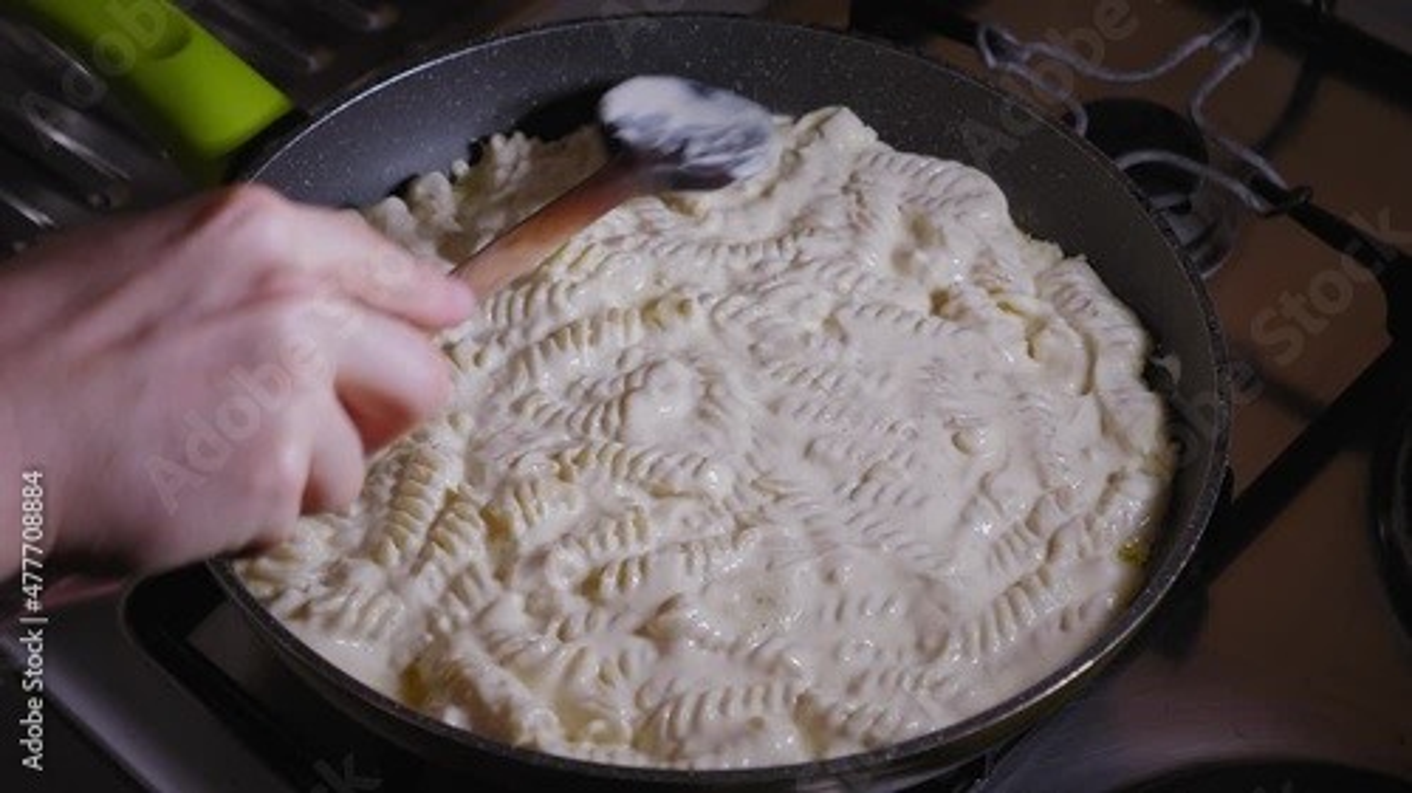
| more distant of the pan rim / pixel (752, 241) | pixel (752, 241) |
| the wooden spoon depth value (millimeters) | 730 |
| distant one of pixel (357, 325), the wooden spoon handle at (549, 227) | wooden spoon handle at (549, 227) |
| pixel (278, 46) camera distance (millimeters) | 855 |
| distance between pixel (278, 46) and the wooden spoon at (639, 167) (millimeters) | 186 |
